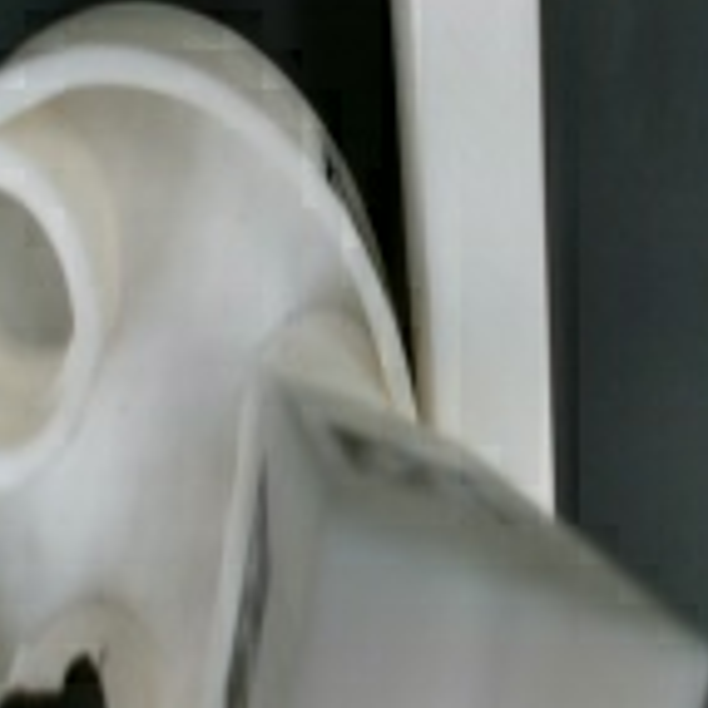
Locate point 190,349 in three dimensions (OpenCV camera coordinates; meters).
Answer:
(-0.030, -0.001, 0.147)

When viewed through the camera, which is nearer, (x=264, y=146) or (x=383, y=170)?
(x=264, y=146)

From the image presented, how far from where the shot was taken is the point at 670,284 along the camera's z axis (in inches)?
6.49

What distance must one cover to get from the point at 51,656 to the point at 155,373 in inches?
1.40

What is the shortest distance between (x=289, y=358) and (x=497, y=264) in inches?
1.49

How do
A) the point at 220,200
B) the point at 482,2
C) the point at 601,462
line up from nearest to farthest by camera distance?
the point at 482,2, the point at 220,200, the point at 601,462

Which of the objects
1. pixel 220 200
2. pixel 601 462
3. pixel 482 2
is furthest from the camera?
pixel 601 462

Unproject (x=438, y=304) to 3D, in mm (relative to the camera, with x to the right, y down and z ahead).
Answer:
(14, -5, 131)

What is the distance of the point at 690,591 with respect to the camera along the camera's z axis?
179 millimetres

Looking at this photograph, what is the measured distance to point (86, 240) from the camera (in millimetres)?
126

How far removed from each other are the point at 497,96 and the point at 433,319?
0.077 feet

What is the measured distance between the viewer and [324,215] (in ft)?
0.416

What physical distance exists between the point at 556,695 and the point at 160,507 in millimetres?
101

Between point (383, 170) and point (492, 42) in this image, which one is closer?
point (492, 42)

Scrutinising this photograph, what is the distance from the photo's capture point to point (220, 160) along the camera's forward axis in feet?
0.457

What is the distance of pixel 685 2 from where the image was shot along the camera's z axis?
6.04 inches

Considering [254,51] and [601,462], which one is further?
[601,462]

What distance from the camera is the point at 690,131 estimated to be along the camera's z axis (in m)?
0.159

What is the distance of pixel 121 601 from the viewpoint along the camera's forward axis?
156 millimetres

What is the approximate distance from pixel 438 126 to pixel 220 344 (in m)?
0.049

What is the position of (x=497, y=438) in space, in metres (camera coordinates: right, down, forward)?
(0.025, 0.008, 0.136)

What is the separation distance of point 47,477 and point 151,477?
0.019m

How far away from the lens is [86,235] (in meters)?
0.127
